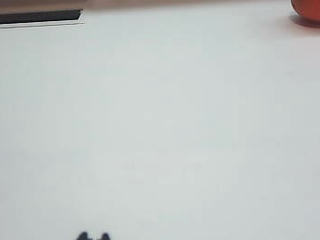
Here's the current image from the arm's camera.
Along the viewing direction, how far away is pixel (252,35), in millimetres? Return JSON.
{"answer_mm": 566}

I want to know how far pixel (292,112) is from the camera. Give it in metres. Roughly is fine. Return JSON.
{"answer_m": 0.41}

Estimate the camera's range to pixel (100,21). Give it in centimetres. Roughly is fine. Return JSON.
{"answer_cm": 64}

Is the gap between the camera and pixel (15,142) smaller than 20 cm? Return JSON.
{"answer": false}

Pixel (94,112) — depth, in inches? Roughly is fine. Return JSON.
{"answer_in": 17}

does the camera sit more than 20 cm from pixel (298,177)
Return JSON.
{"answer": true}

